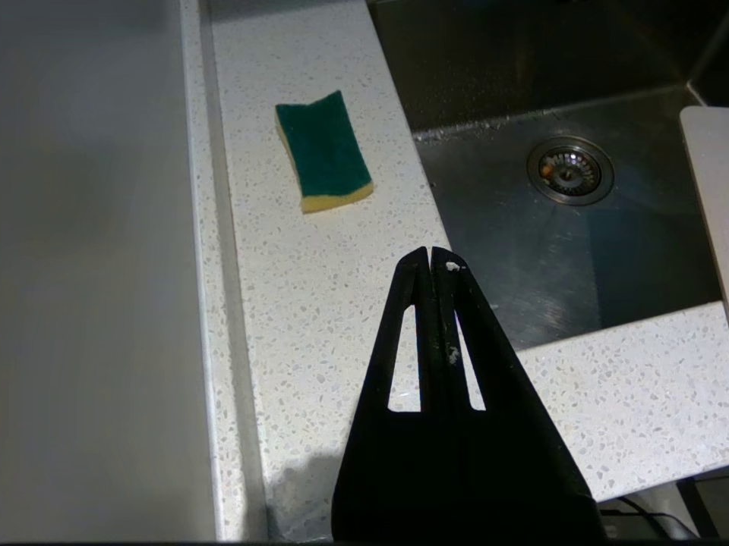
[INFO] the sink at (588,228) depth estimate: 62.3 cm
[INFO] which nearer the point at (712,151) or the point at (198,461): the point at (198,461)
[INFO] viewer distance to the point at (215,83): 42.6 cm
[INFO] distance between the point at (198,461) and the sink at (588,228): 55.4 cm
